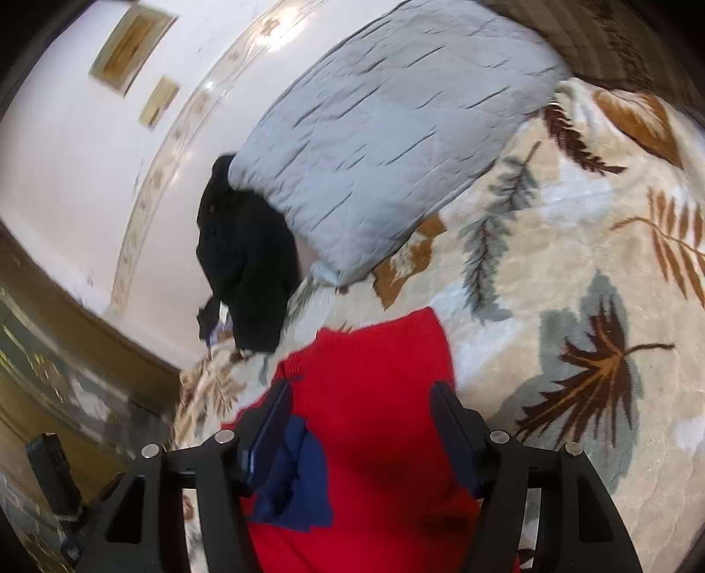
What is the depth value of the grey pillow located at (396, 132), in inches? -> 11 inches
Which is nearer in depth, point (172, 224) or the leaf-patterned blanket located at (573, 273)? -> The leaf-patterned blanket located at (573, 273)
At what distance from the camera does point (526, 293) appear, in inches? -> 8 inches
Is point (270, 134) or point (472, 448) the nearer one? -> Point (472, 448)
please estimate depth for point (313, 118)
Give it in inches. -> 13 inches
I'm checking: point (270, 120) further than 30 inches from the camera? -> No
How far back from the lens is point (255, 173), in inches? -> 15 inches
